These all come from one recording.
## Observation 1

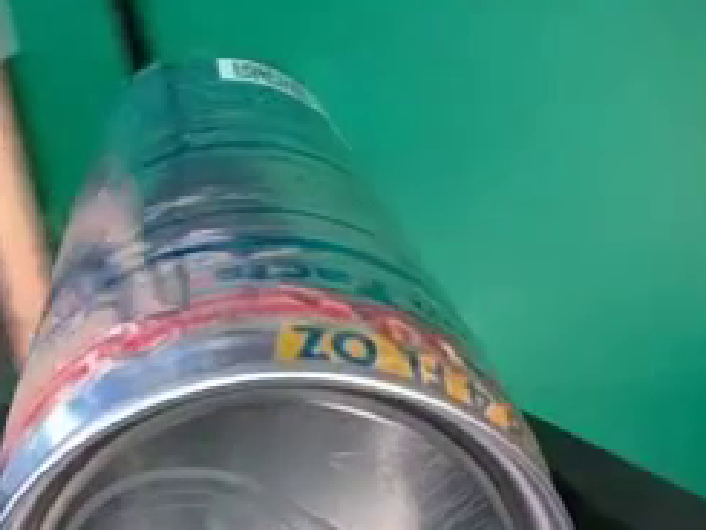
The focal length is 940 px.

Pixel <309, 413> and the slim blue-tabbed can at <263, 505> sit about 1 centimeter from each other.
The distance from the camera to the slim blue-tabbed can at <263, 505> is 8 centimeters.
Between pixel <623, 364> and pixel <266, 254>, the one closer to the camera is pixel <266, 254>.
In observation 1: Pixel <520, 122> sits 36 centimeters from the camera.
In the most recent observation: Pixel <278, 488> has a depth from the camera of 8 centimeters.
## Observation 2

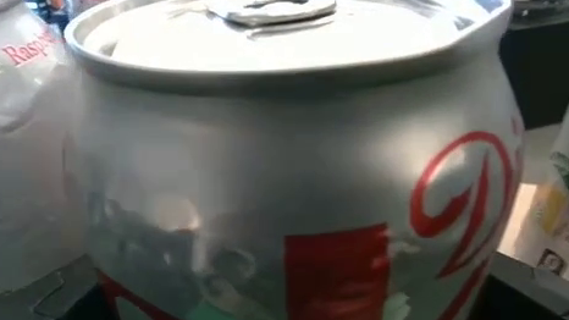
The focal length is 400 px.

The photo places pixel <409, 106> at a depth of 5 centimeters.
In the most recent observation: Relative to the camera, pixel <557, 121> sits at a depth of 226 centimeters.
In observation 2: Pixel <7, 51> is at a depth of 8 centimeters.
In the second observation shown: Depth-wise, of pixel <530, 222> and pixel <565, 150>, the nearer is pixel <565, 150>.
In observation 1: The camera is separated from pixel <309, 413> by 8 centimeters.
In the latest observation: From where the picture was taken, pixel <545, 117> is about 223 centimeters away.
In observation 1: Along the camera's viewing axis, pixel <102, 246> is 10 centimeters out.
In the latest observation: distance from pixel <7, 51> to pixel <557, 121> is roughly 267 centimeters
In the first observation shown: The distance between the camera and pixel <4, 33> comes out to 36 centimeters.
